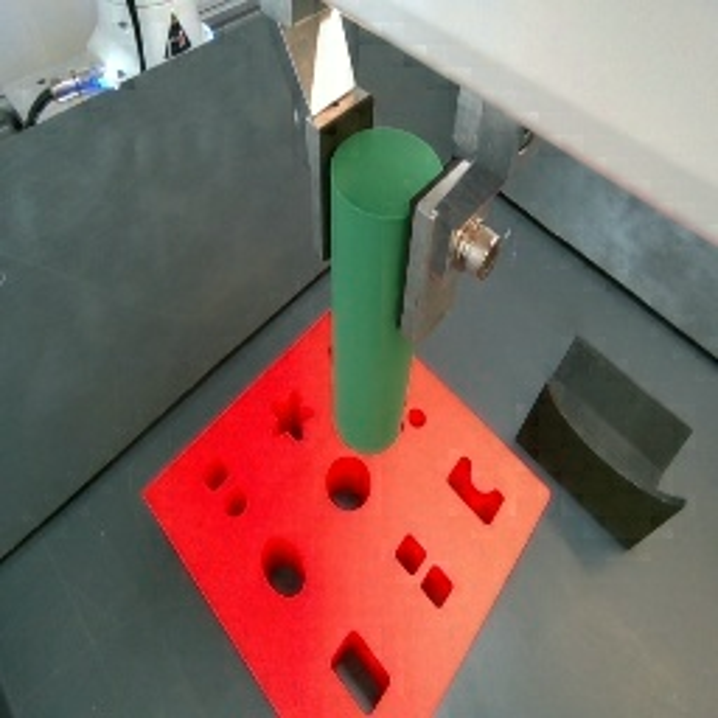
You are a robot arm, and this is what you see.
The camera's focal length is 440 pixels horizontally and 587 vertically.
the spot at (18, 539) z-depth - 35.3 centimetres
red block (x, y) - (351, 534)
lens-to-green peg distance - 13.0 centimetres
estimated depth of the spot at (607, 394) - 43.5 centimetres
